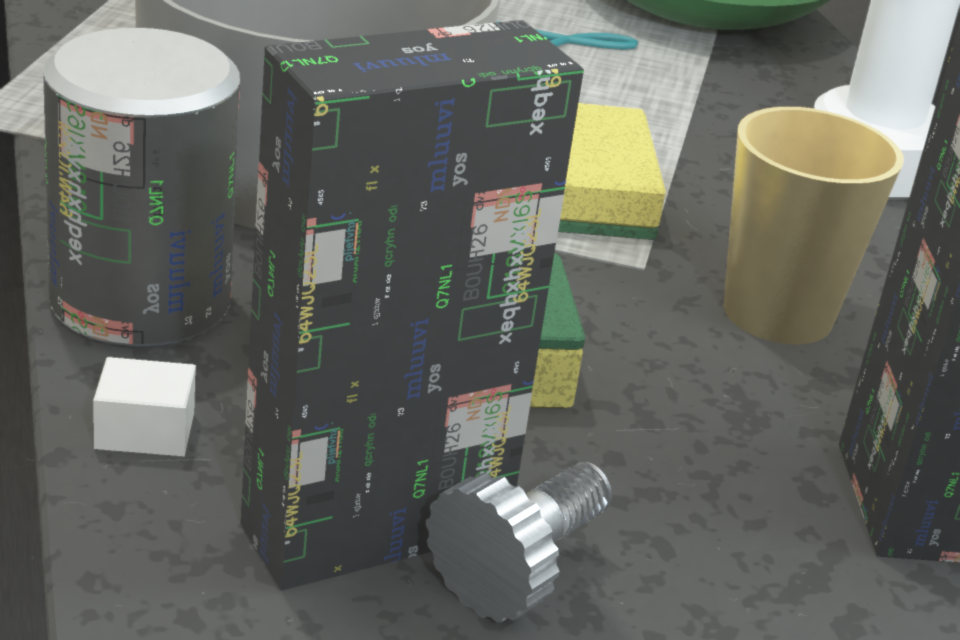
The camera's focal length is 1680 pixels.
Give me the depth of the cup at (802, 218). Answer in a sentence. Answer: It's 69.4 centimetres away.
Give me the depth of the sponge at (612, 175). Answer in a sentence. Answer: It's 79.0 centimetres away.
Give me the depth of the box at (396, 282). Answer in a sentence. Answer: It's 51.7 centimetres away.
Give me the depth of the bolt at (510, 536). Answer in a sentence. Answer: It's 54.0 centimetres away.
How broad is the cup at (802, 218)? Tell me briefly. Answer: Around 6.0 centimetres, I'd say.
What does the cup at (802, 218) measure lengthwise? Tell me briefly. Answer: Roughly 10.3 centimetres.
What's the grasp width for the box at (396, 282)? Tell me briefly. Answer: 9.5 centimetres or so.
